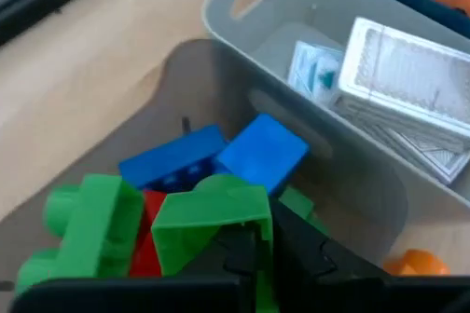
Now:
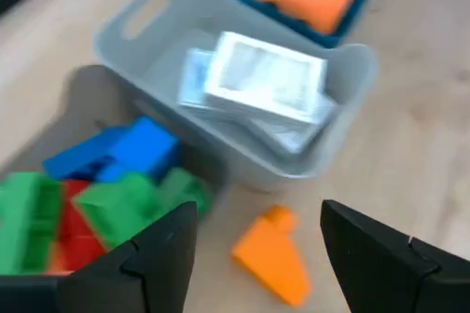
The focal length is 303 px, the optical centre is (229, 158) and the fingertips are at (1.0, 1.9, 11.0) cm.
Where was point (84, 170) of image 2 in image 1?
[168, 179]
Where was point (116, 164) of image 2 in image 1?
[227, 172]
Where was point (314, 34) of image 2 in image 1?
out of view
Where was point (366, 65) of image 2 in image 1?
out of view
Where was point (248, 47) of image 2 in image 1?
[385, 37]
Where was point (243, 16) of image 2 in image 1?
[364, 5]
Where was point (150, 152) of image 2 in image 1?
[277, 159]
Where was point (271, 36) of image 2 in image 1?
[408, 28]
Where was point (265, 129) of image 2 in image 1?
[409, 146]
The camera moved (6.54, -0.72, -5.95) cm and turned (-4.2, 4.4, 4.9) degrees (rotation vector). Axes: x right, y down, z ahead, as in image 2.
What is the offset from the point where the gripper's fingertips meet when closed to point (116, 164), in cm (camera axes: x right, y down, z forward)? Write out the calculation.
Match in image 1: (227, 172)
Lens distortion: small
Without the rotation = (227, 172) rotated by (4.2, -4.4, -4.9) degrees = (204, 151)
Parallax in x = 204 - 116 = 88 px
Pixels from centre = 204 - 229 = -25 px
Depth = (focal length · move right - pixels from centre · move ahead) / parallax = (303 · 6.54 - (-25) · (-5.95)) / 88 = (1981.62 - 148.75) / 88 = 1832.87 / 88 = 20.8 cm
Right of the camera = (x - centre x) · depth / focal length = (116 - 229) · 20.8 / 303 = -7.8 cm
Down from the camera = (y - centre y) · depth / focal length = (164 - 158) · 20.8 / 303 = 0.4 cm
From the fingertips = (right, down, depth) - fingertips = (-7.8, 0.4, 20.8) - (1.0, 1.9, 11.0) = (-8.8, -1.5, 9.8) cm
Between the fingers? no
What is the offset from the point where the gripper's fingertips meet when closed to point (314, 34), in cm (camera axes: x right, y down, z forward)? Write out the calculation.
Match in image 1: out of view, so can't triangulate
Depth ≈ 26.4 cm
Right of the camera = (x - centre x) · depth / focal length = (314 - 229) · 26.4 / 303 = 7.4 cm
Down from the camera = (y - centre y) · depth / focal length = (34 - 158) · 26.4 / 303 = -10.8 cm
From the fingertips = (right, down, depth) - fingertips = (7.4, -10.8, 26.4) - (1.0, 1.9, 11.0) = (6.4, -12.7, 15.4) cm
Between the fingers? no
